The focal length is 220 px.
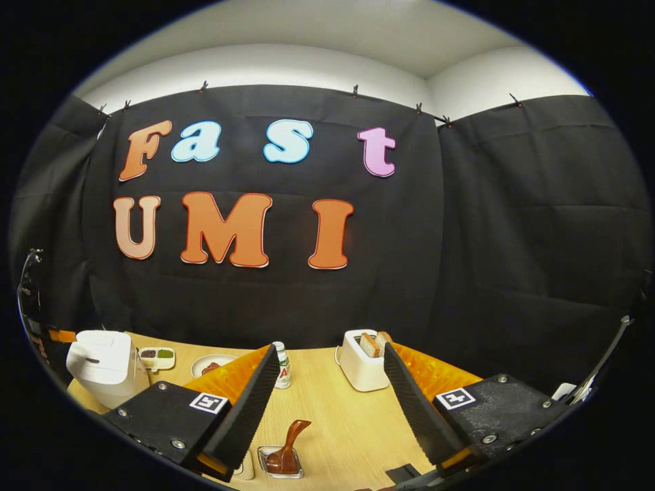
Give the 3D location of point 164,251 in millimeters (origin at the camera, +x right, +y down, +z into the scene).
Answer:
(-661, 24, 690)

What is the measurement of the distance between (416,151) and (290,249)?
2.684ft

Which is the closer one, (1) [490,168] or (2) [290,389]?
(2) [290,389]

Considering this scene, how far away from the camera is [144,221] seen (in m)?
0.657

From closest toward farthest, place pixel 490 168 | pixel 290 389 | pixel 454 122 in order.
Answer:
pixel 290 389
pixel 490 168
pixel 454 122

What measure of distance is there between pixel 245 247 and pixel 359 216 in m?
0.454

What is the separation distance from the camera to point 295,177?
0.765 meters

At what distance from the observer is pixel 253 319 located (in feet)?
2.511

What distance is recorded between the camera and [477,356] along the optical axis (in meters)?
0.586

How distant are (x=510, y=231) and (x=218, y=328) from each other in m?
1.230

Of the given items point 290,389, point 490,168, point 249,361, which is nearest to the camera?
point 249,361

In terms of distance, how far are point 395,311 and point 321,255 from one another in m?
0.442

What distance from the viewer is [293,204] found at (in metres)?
0.769

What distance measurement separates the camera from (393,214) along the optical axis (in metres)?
0.878

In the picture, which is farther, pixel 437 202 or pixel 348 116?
pixel 437 202

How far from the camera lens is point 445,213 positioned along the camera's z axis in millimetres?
933

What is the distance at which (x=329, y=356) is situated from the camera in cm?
67.6

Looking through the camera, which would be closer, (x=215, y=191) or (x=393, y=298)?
(x=215, y=191)

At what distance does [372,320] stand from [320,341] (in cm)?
24.6

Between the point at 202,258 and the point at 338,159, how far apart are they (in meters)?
0.685

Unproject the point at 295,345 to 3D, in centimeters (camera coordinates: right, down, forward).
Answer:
(-13.5, 47.2, 80.4)

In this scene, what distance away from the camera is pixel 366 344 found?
0.513 m

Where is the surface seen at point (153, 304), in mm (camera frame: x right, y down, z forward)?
(-788, 295, 702)
